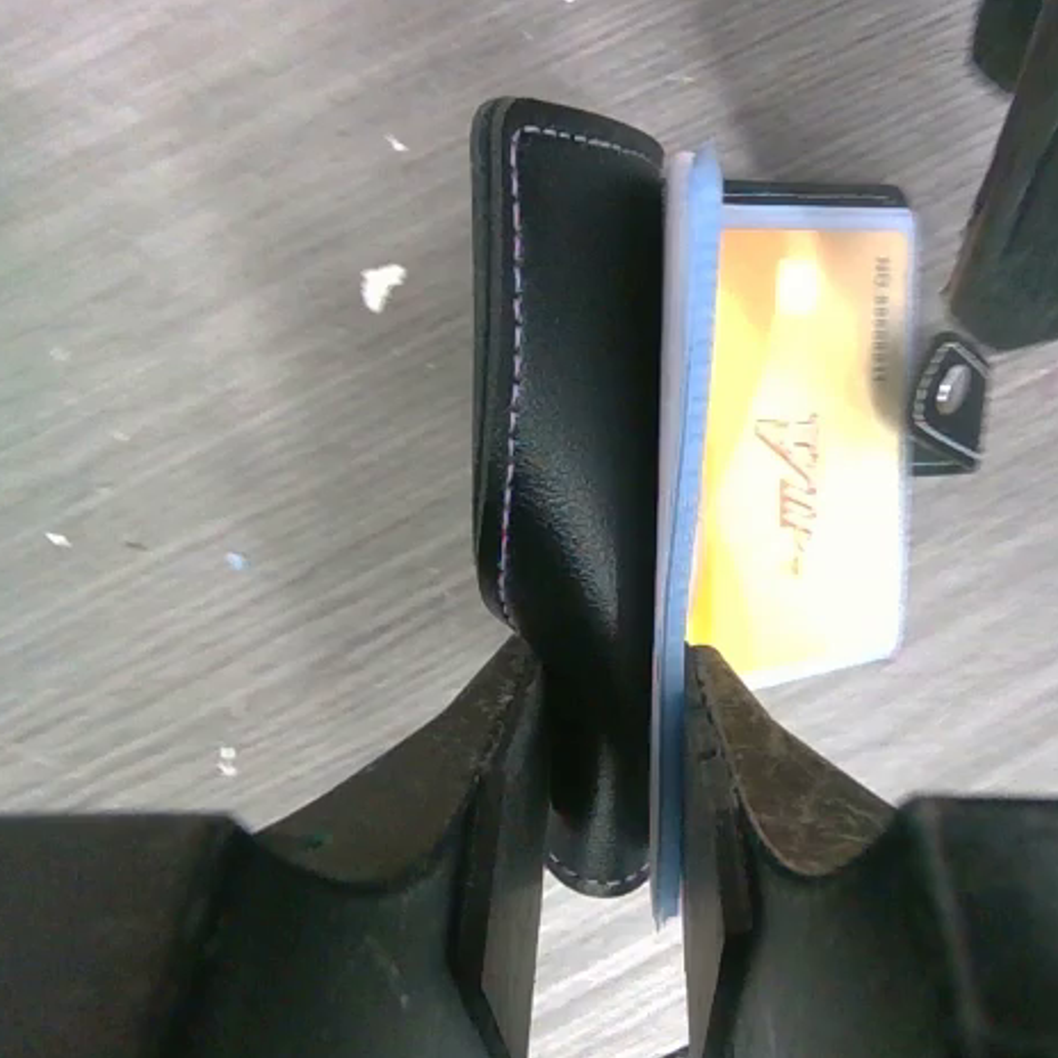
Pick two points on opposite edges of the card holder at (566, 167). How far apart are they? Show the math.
Real span: about 2.4 cm
Edge pixels: (473, 497), (655, 497)
Apparent span = 655 - 473 = 182 px
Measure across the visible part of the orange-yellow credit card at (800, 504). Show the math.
Real span: about 9.4 cm
Edge pixels: (792, 678), (816, 211)
Apparent span = sqrt((816 - 792)^2 + (678 - 211)^2) = 468 px
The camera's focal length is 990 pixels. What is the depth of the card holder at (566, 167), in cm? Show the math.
Distance = focal length * real span / apparent span = 990 * 2.4 / 182 = 13.1 cm
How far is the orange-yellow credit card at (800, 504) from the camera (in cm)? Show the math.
Distance = focal length * real span / apparent span = 990 * 9.4 / 468 = 19.9 cm
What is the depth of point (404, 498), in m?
0.207
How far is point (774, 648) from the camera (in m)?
0.204
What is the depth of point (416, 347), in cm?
20.2
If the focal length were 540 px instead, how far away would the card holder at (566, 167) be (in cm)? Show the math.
Distance = focal length * real span / apparent span = 540 * 2.4 / 182 = 7.1 cm
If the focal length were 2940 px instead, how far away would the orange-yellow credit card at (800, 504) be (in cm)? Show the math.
Distance = focal length * real span / apparent span = 2940 * 9.4 / 468 = 59.1 cm
